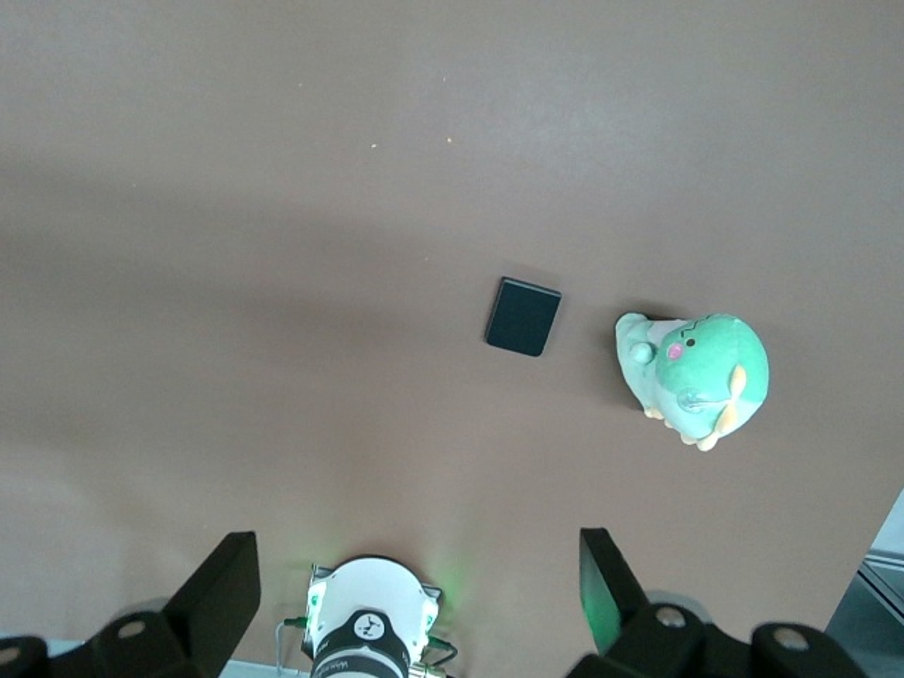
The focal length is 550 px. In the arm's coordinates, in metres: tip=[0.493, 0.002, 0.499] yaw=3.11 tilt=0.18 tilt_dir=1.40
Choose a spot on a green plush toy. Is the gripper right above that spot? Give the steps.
Green plush toy: pixel (695, 373)
Where the gripper would land: (451, 266)
Gap right in the image ≈ 0.230 m
Gap up in the image ≈ -0.076 m
Image right, in the arm's axes = (cos(yaw), sin(yaw)) = (cos(3.11), sin(3.11)) = (-1.000, 0.032)
Image up, in the arm's axes = (-sin(yaw), cos(yaw)) = (-0.032, -1.000)
Move = gap right × image right + gap up × image up = 0.230 × (-1.000, 0.032) + (-0.076) × (-0.032, -1.000) = (-0.228, 0.083) m
Target = tip + move = (0.493, 0.002) + (-0.228, 0.083) = (0.265, 0.085) m
Length of the move = √((-0.228)² + 0.083²) = 0.243 m
Lined up (within 0.02 m)? 0.243 ≥ 0.02, so no
